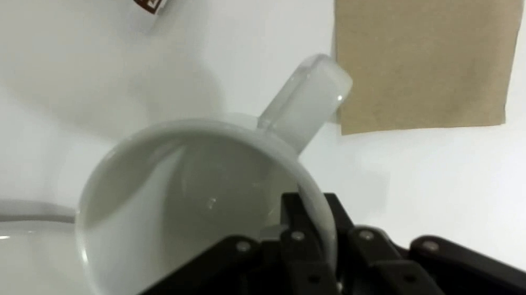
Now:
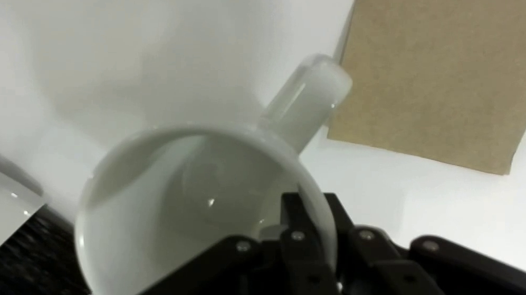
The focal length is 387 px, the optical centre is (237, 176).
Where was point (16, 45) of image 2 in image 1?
[78, 123]
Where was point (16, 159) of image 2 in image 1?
hidden
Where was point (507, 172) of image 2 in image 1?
[503, 121]
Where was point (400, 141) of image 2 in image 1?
[403, 120]
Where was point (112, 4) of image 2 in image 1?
[143, 73]
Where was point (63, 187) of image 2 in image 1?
hidden
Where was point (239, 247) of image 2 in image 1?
on the gripper
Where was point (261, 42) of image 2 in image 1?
[267, 71]
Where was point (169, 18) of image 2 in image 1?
[190, 72]
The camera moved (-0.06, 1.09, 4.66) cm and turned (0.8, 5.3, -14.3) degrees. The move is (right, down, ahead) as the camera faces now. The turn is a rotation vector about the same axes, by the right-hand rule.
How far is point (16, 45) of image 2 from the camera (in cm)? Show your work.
Same point in image 1: (78, 123)
Lens distortion: small
Without the rotation = (78, 123) rotated by (-0.8, -5.3, 14.3) degrees = (54, 83)
Disparity in x = 54 - 16 = 38 px
Pixels from centre = 54 - 237 = -183 px
Depth = (focal length × move right - pixels from centre × move ahead) / disparity = (387 × (-0.06) - (-183) × 4.66) / 38 = (-23.22 - (-852.78)) / 38 = 829.56 / 38 = 21.8 cm
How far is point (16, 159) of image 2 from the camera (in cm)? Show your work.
Same point in image 1: hidden, so can't triangulate
Estimated depth ≈ 24.4 cm
